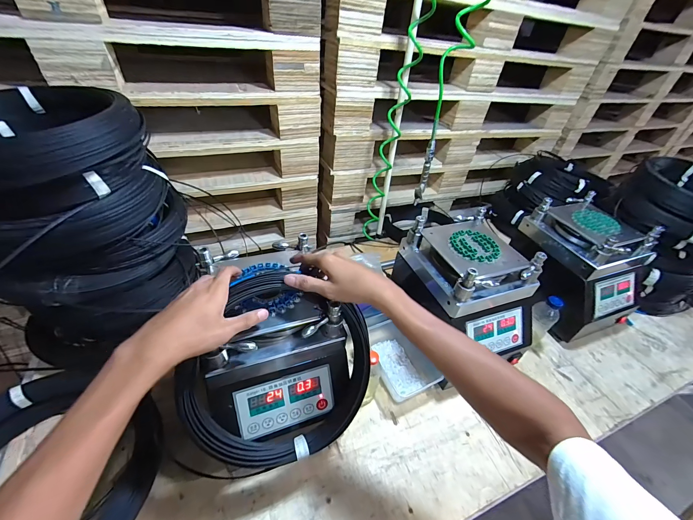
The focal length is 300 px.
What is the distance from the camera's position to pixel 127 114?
53.9 centimetres

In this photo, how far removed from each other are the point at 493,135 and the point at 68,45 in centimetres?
125.3

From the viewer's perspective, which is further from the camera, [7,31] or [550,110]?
[550,110]

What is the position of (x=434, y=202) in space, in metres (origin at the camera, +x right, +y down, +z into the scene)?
(0.375, -0.246, 1.262)

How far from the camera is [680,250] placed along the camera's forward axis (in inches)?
32.52

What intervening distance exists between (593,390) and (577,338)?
0.177m

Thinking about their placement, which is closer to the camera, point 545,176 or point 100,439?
point 100,439

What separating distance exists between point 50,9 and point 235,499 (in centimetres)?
95.2

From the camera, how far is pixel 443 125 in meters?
1.082

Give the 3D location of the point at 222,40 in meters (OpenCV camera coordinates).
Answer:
(-0.283, -0.499, 0.674)

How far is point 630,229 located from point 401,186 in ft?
2.213

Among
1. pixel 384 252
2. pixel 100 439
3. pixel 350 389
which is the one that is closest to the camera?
pixel 100 439

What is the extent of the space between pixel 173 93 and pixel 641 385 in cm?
137.0

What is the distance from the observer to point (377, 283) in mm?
402

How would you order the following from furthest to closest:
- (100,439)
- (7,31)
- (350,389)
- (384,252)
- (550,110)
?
(550,110)
(384,252)
(7,31)
(350,389)
(100,439)

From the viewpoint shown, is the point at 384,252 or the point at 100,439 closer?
the point at 100,439

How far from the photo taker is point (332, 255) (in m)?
0.427

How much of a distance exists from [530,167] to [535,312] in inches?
26.90

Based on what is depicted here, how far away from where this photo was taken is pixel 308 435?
0.470m

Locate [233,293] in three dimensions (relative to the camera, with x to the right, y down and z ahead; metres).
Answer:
(-0.157, 0.046, 0.411)

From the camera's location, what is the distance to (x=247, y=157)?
961 millimetres

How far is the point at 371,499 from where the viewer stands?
51.5 centimetres

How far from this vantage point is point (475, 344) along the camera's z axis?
37.0cm
